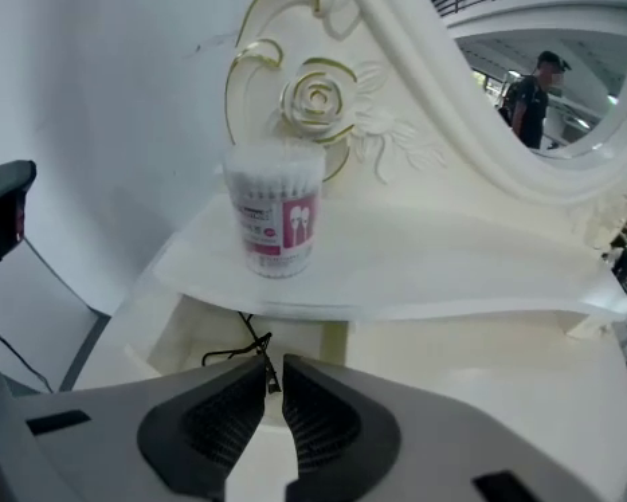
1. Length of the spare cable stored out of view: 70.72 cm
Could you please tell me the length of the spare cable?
It is 70.72 cm.
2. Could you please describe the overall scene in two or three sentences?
A black two-fingered gripper reaches toward a white dressing table with a carved rose trimmed in gold and a mirror. A clear tub of cotton swabs with a pink and white label is by the carving, and a black wire-like object lies in the open compartment below. The mirror reflects a person wearing a dark cap and dark clothing.
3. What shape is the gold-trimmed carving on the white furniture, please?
It is shaped like a rose.
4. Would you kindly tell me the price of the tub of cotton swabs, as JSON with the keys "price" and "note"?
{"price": null, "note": "The price can't be determined from the photo."}
5. What is the distance between the camera and the cotton-swab tub @ (277, 212)?
10cm
6. How far is the point @ (177, 329) from me, looking through this camera?
14cm
